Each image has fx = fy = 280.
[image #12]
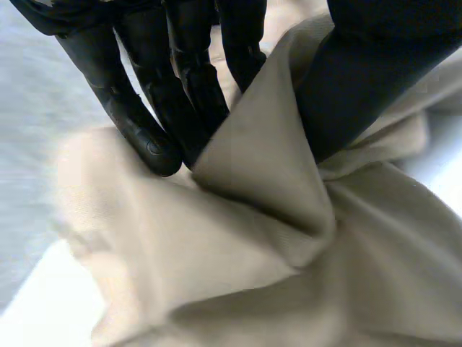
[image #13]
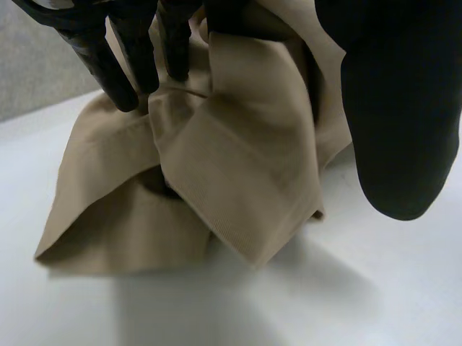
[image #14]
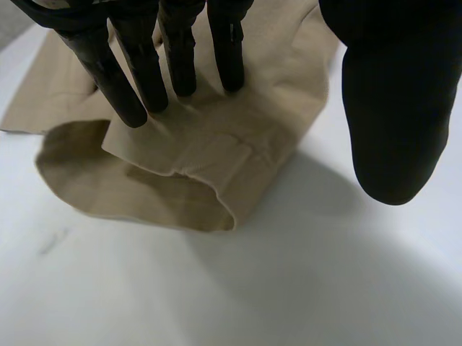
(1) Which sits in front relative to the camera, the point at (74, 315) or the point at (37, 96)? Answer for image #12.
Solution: point at (74, 315)
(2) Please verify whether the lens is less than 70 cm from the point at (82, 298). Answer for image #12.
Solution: yes
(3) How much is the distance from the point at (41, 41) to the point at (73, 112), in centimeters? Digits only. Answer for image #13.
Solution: 13.8
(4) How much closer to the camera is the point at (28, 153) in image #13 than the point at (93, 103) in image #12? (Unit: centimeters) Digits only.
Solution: 15.7
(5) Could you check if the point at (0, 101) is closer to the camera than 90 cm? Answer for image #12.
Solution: yes
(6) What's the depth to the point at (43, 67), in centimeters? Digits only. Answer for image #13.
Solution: 53.1
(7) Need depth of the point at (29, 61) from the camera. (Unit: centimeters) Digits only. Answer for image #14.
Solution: 52.0
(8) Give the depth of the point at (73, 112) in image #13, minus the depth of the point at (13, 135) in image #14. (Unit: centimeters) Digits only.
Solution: 10.5
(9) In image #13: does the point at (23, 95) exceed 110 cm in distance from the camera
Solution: no
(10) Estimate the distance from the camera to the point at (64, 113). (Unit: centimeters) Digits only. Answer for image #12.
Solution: 57.9
